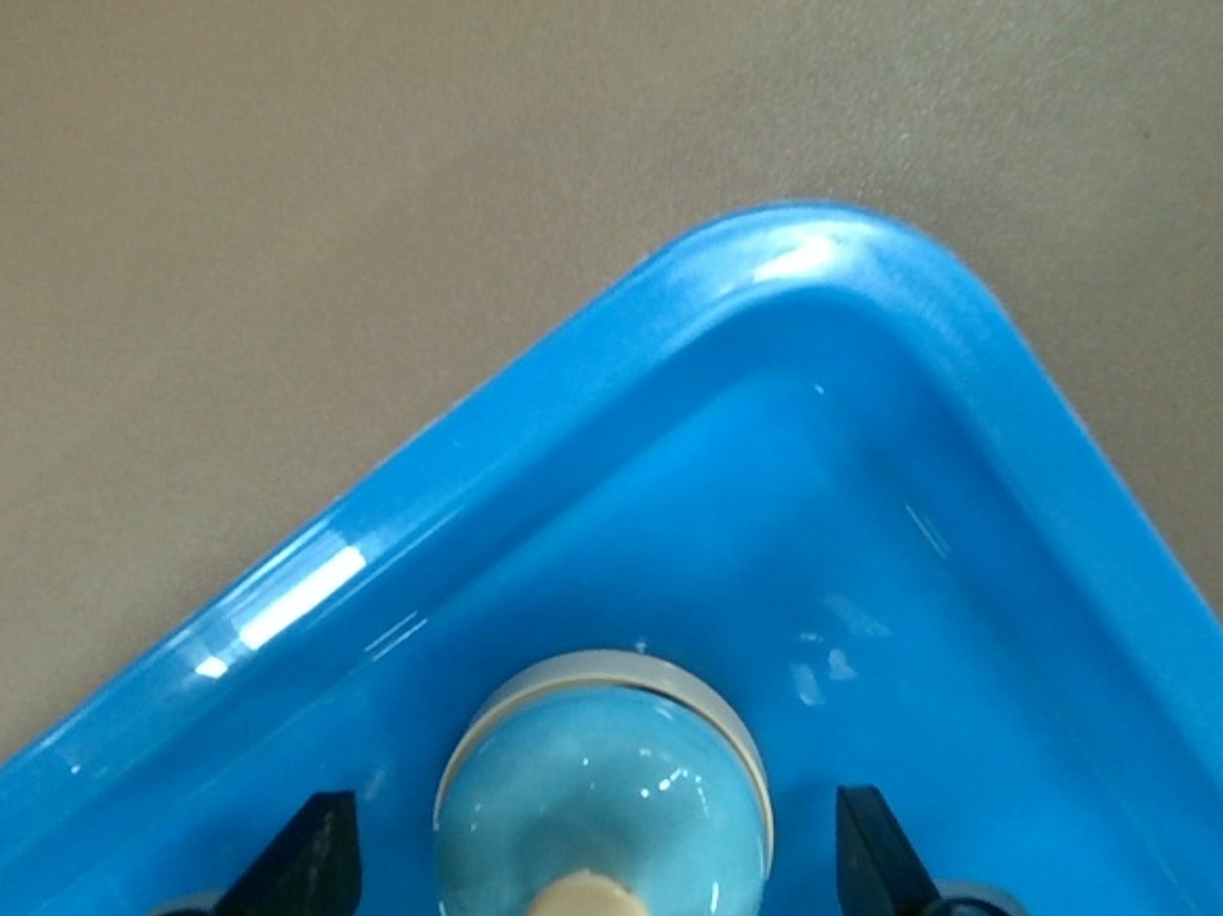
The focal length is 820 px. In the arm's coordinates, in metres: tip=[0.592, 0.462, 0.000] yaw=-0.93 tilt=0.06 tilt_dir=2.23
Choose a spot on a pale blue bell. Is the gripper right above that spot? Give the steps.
Pale blue bell: pixel (602, 830)
Where the gripper would land: (596, 803)
Gap right in the image ≈ 0.005 m
Gap up in the image ≈ 0.012 m (measured parallel to the ground, though from here the point appears below the landing spot)
Image right, in the arm's axes = (cos(yaw), sin(yaw)) = (cos(-0.93), sin(-0.93)) = (0.598, -0.802)
Image up, in the arm's axes = (-sin(yaw), cos(yaw)) = (0.802, 0.598)
Move = gap right × image right + gap up × image up = 0.005 × (0.598, -0.802) + 0.012 × (0.802, 0.598) = (0.013, 0.003) m
Target = tip + move = (0.592, 0.462) + (0.013, 0.003) = (0.605, 0.465) m
Distance to move = √(0.013² + 0.003²) = 0.013 m
Lined up (within 0.02 m)? 0.013 < 0.02, so yes
